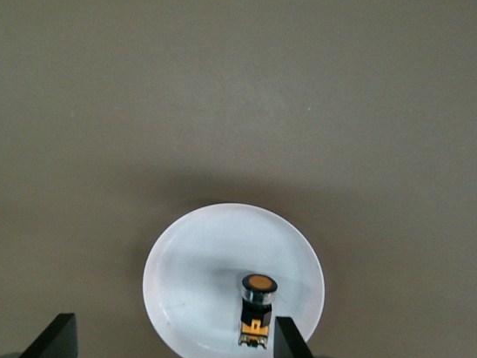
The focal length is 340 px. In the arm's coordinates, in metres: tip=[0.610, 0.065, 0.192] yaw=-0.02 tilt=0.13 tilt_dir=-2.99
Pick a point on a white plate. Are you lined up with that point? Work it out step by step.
White plate: at (201, 257)
Going straight down, the gripper lands at: (211, 234)
Error right in the picture ≈ -0.010 m
Error up in the picture ≈ -0.025 m
Picture right, in the arm's axes = (cos(yaw), sin(yaw)) = (cos(-0.02), sin(-0.02)) = (1.000, -0.020)
Picture up, in the arm's axes = (-sin(yaw), cos(yaw)) = (0.020, 1.000)
Move = error right × picture right + error up × picture up = -0.010 × (1.000, -0.020) + (-0.025) × (0.020, 1.000) = (-0.011, -0.025) m
New position = tip + move = (0.610, 0.065) + (-0.011, -0.025) = (0.599, 0.040) m
Length of the move = √((-0.011)² + (-0.025)²) = 0.027 m
Lined up (within 0.02 m)? 0.027 ≥ 0.02, so no
